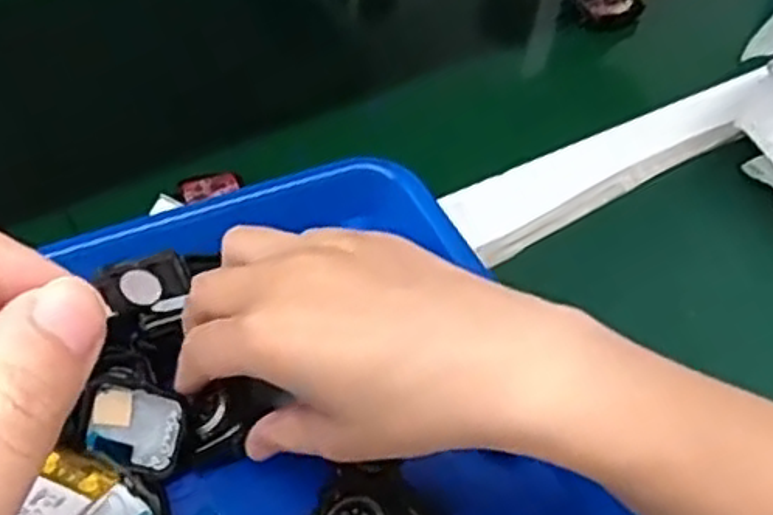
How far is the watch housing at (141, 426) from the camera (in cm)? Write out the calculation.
Edge pixels: (88, 412), (183, 442)
Actual size ≈ 4.0 cm
Apparent size = √((183 − 88)² + (442 − 412)²) = 100 px
Focal length ≈ 890 px
Distance = focal length × actual size / apparent size = 890 × 4.0 / 100 = 35.6 cm
